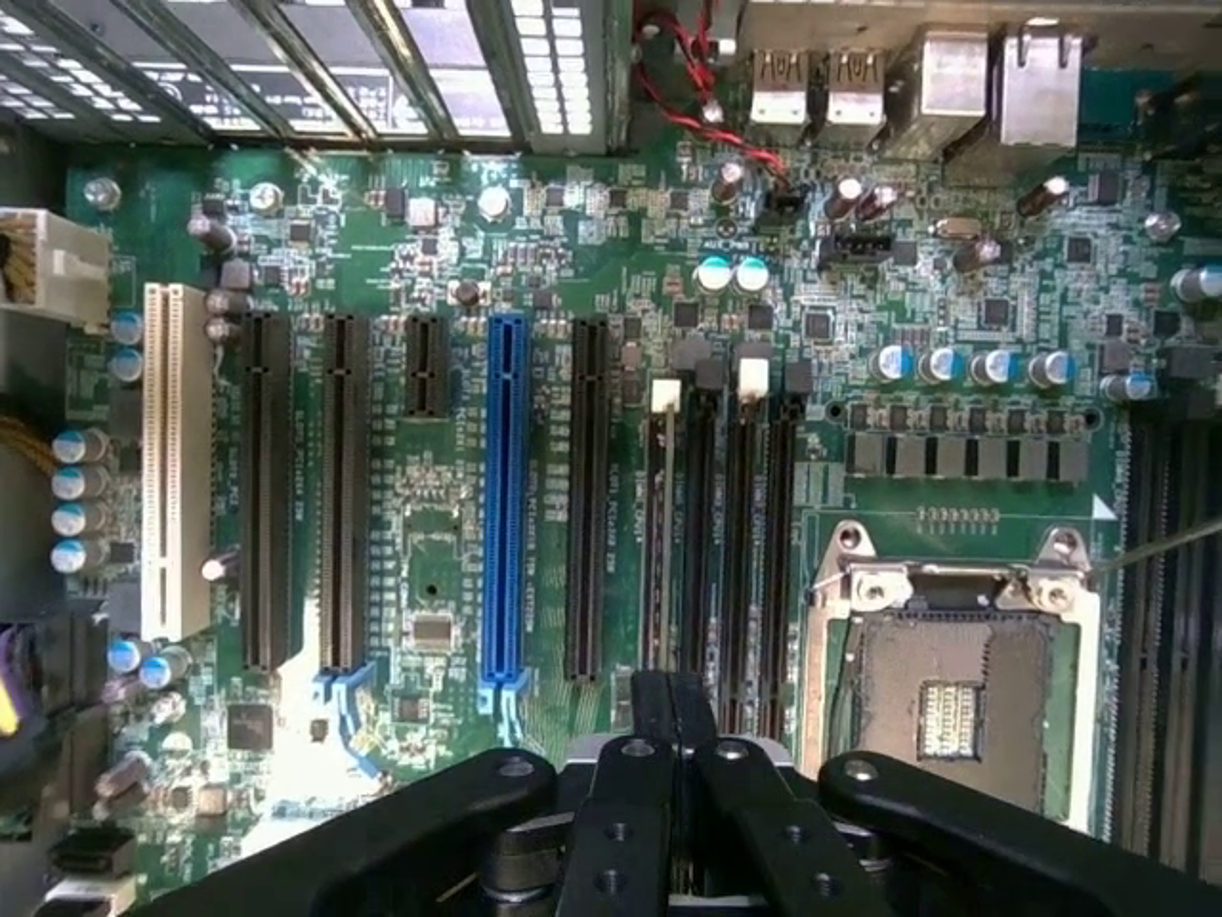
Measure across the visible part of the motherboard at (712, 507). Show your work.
True span ≈ 26.6 cm
Endpoints: (78, 524), (1126, 497)
Span in the image = √((1126 − 78)² + (524 − 497)²) = 1048 px
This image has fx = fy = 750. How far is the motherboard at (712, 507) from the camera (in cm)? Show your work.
Depth = focal length × true span / span in the image = 750 × 26.6 / 1048 = 19.0 cm
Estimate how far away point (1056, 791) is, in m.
0.195
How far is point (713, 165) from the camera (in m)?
0.190
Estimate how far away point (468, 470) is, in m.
0.194
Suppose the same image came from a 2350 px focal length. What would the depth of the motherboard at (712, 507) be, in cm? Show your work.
Depth = focal length × true span / span in the image = 2350 × 26.6 / 1048 = 59.6 cm
